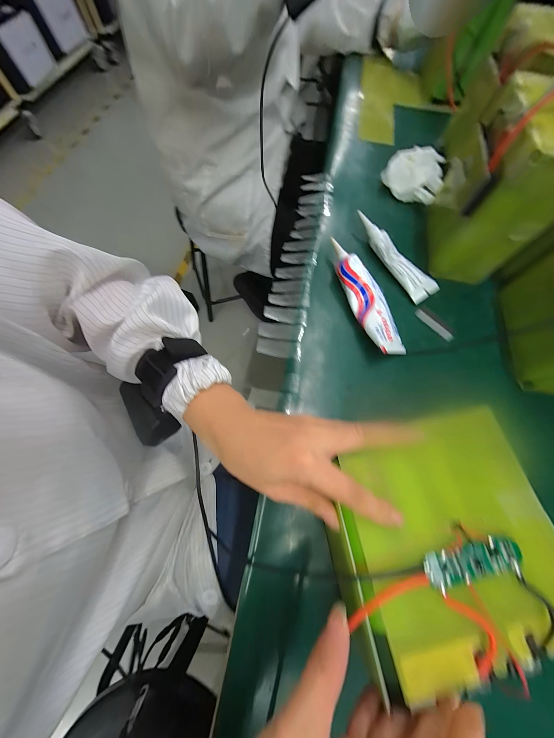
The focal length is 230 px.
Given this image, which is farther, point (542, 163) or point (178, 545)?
point (178, 545)

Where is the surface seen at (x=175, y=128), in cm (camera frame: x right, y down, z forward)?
(-22.5, -53.4, 52.1)

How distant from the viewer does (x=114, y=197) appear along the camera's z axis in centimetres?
149.9

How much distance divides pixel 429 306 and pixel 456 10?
93.3 centimetres

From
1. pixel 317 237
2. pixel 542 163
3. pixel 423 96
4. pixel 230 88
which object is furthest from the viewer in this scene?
pixel 423 96

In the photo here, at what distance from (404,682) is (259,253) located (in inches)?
29.91

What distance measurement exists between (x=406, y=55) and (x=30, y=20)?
1.689 m

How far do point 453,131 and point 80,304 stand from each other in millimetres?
705

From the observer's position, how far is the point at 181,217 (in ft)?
2.315

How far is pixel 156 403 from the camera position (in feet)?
0.684

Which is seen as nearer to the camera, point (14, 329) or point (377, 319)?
point (14, 329)

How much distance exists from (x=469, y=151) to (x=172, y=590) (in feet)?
2.926

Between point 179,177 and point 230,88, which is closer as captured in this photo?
point 230,88

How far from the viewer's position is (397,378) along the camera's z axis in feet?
0.964

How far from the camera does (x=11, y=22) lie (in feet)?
3.331

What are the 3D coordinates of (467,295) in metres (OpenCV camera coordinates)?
(0.262, -0.101, 0.324)

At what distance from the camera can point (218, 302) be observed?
1015mm

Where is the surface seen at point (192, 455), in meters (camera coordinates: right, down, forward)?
(-0.130, 0.133, 0.362)

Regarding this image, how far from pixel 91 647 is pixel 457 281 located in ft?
1.852

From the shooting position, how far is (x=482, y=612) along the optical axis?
14.0cm

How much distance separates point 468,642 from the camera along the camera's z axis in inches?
5.41

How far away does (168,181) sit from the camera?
1.979ft

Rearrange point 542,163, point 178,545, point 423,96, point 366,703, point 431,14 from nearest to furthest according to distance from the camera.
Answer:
point 366,703, point 542,163, point 178,545, point 423,96, point 431,14
